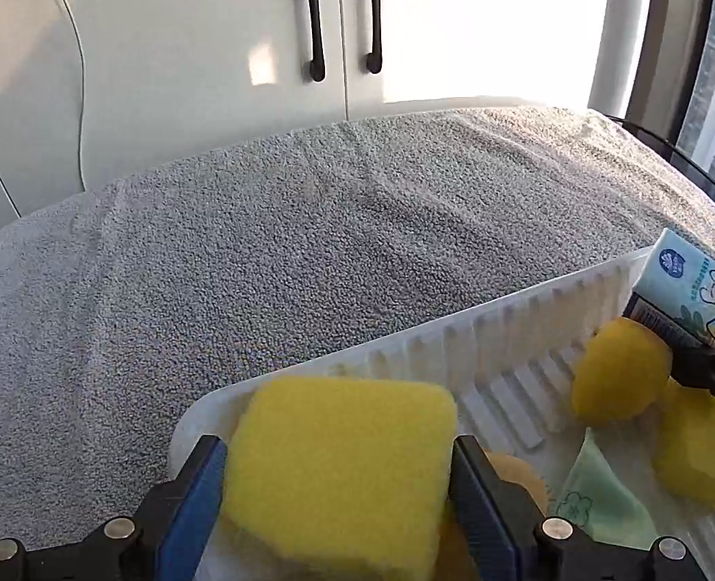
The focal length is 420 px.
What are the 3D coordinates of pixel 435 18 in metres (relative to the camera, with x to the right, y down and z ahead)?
(0.088, -0.299, 0.387)

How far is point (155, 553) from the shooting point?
0.059 meters

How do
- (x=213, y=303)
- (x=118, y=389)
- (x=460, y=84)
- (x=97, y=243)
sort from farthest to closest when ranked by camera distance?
(x=460, y=84) → (x=97, y=243) → (x=213, y=303) → (x=118, y=389)

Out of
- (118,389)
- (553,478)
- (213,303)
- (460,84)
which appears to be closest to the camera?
(553,478)

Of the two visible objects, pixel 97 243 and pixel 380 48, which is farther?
pixel 380 48

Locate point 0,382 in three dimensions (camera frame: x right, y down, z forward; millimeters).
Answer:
(-204, 46, 173)

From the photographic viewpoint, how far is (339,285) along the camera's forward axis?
21.6 cm

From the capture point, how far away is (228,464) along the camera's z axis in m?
0.105

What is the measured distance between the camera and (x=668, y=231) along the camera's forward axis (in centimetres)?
16.4

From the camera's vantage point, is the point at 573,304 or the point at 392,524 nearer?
the point at 392,524

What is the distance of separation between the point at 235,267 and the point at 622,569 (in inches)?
8.61

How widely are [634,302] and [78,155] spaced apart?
18.30 inches

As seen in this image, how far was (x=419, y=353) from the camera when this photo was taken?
0.517 feet

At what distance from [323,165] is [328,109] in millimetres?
159

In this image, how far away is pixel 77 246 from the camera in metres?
0.252

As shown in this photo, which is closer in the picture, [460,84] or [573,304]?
[573,304]

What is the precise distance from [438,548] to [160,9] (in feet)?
1.384

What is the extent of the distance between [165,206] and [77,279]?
0.083 metres

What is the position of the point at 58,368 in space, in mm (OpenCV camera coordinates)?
(-158, 37, 180)

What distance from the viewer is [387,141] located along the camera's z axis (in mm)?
328

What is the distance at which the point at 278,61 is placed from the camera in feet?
1.209

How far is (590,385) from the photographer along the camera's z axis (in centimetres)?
14.8

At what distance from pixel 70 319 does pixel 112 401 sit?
0.237ft
